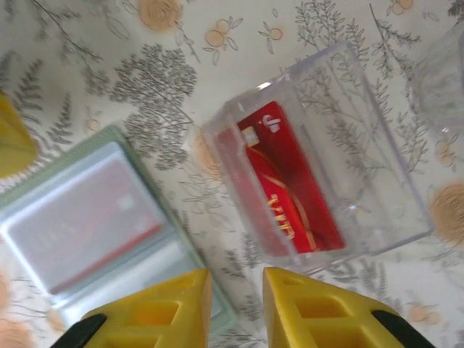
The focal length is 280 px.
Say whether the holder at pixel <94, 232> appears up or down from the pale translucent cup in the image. Down
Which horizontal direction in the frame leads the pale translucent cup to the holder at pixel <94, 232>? Left
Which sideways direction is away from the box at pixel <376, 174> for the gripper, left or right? Left
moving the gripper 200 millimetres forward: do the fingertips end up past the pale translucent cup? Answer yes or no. Yes
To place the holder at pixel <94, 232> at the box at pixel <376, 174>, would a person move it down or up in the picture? Up
